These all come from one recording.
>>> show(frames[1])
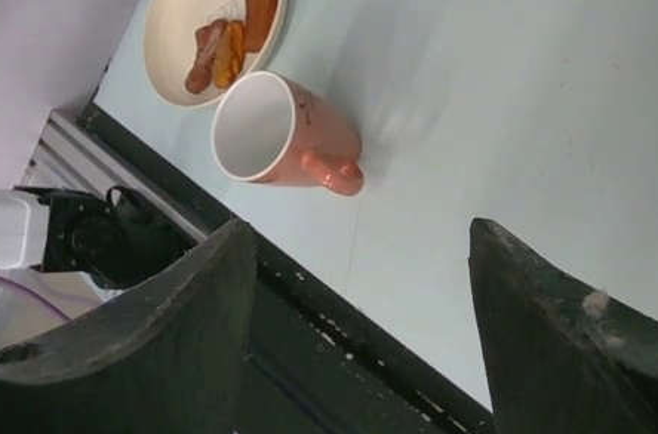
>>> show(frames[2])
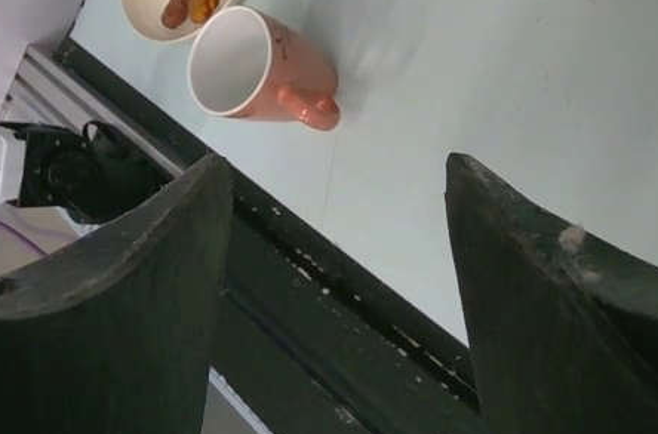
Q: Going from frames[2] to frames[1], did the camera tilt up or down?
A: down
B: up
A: B
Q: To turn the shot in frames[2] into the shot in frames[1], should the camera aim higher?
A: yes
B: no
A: A
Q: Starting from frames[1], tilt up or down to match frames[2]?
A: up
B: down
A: B
